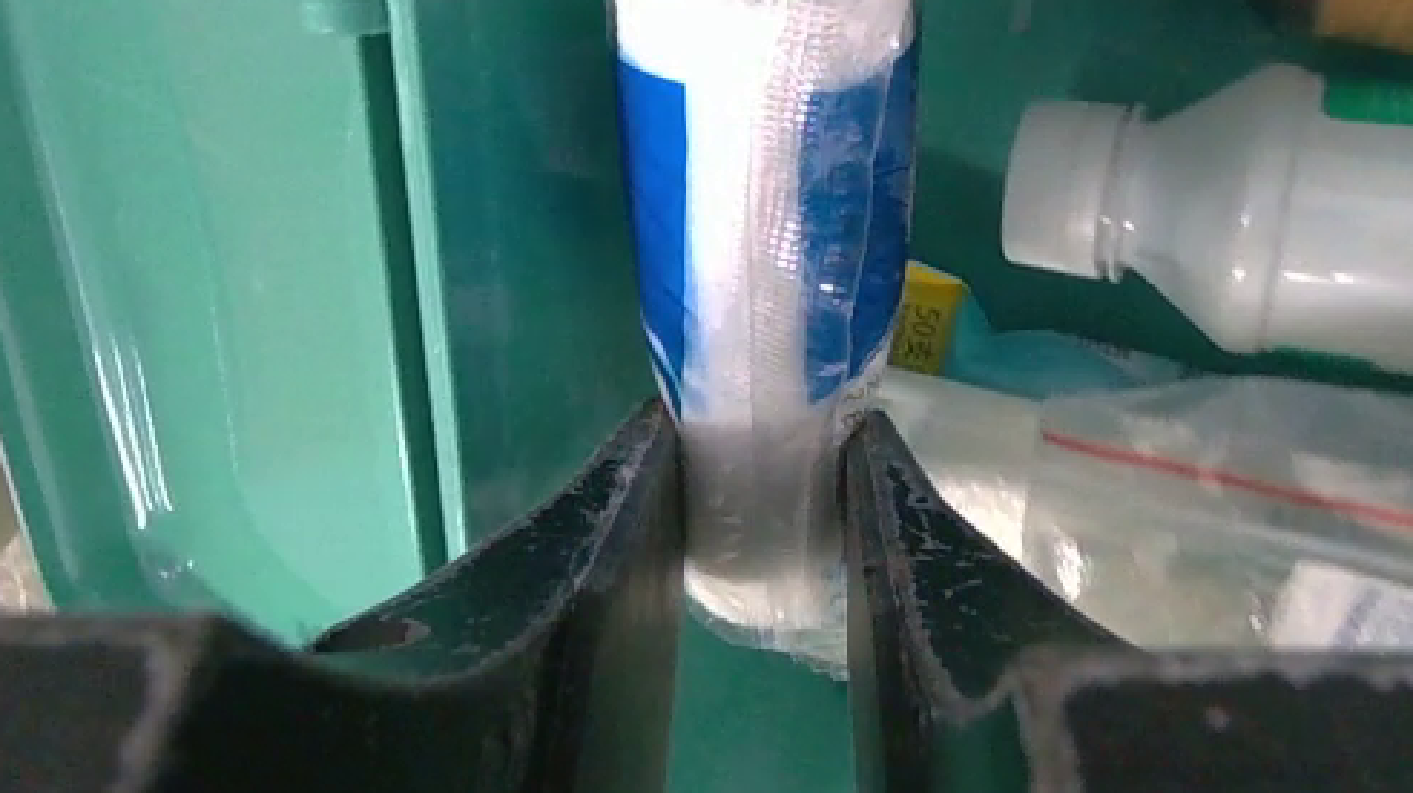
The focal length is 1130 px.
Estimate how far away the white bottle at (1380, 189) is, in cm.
16.4
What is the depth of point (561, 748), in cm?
7.1
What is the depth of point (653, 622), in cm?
10.8
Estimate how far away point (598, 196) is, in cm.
14.3
